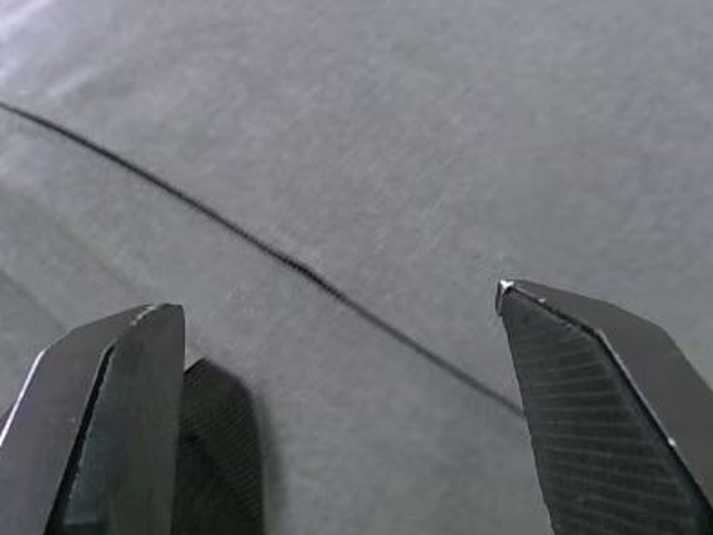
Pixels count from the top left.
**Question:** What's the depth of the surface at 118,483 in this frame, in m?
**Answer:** 0.060m

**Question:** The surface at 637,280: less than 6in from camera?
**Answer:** No

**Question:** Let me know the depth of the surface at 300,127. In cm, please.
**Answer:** 24.2cm

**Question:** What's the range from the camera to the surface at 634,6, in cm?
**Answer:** 27.5cm

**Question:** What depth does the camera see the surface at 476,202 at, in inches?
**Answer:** 8.7in

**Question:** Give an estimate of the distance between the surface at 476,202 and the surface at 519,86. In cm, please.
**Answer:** 5.6cm

